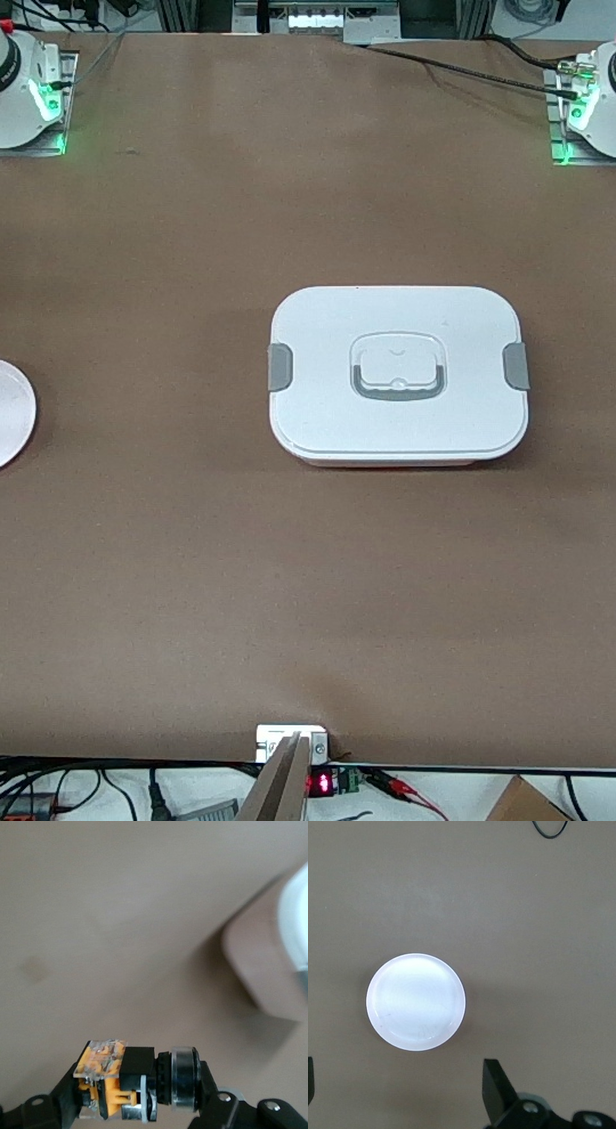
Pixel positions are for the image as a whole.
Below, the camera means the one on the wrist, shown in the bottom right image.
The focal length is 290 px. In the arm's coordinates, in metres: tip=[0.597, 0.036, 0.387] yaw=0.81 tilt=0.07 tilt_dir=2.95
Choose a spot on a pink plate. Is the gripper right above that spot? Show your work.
Pink plate: at (414, 1001)
Going straight down, the gripper lands at: (420, 981)
Error right in the image ≈ -0.011 m
Error up in the image ≈ -0.039 m
Image right, in the arm's axes = (cos(yaw), sin(yaw)) = (cos(0.81), sin(0.81)) = (0.689, 0.724)
Image up, in the arm's axes = (-sin(yaw), cos(yaw)) = (-0.724, 0.689)
Move = error right × image right + error up × image up = -0.011 × (0.689, 0.724) + (-0.039) × (-0.724, 0.689) = (0.021, -0.035) m
New position = tip + move = (0.597, 0.036) + (0.021, -0.035) = (0.618, 0.001) m
Distance to move = √(0.021² + (-0.035)²) = 0.041 m
Lined up (within 0.02 m)? 0.041 ≥ 0.02, so no
